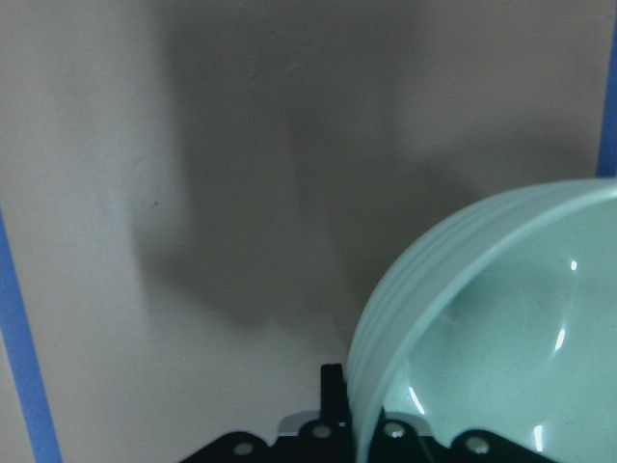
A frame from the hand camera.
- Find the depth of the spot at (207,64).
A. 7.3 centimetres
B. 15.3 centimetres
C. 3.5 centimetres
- B. 15.3 centimetres
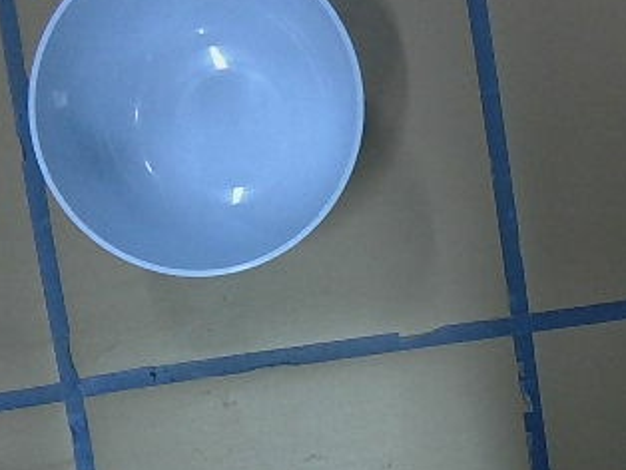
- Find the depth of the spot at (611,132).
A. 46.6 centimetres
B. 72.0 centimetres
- A. 46.6 centimetres
